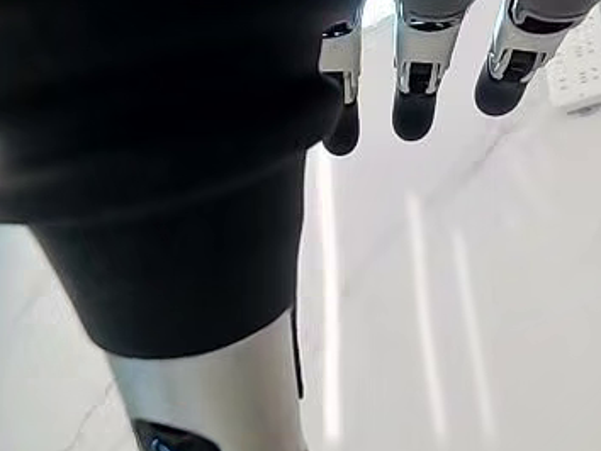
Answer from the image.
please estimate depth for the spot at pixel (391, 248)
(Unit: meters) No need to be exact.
0.71 meters.

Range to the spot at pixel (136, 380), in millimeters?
Around 62 millimeters.

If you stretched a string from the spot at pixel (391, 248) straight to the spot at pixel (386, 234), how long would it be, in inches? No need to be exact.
About 1 inch apart.

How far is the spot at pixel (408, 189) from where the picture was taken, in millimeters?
721 millimeters or so.

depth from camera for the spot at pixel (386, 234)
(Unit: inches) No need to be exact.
About 28 inches from the camera.

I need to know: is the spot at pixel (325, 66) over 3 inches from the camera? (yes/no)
Yes

